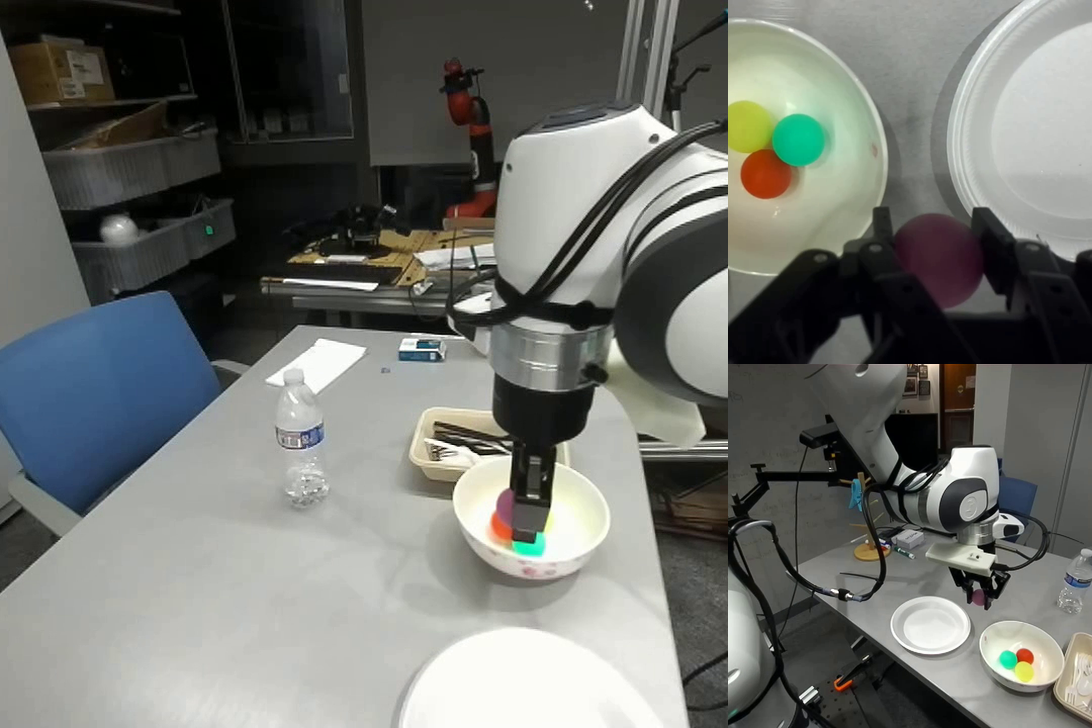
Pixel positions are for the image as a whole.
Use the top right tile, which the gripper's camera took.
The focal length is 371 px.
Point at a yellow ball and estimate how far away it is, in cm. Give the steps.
Pixel: (744, 127)
Opposite edges: (745, 101), (745, 152)
Apparent size = 152 - 101 = 51 px
Physical size ~ 3.9 cm
Depth = focal length * physical size / apparent size = 371 * 3.9 / 51 = 28.4 cm
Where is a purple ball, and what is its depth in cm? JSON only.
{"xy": [938, 263], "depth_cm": 14.7}
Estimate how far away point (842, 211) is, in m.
0.287
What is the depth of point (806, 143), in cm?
27.4
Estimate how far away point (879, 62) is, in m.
0.288
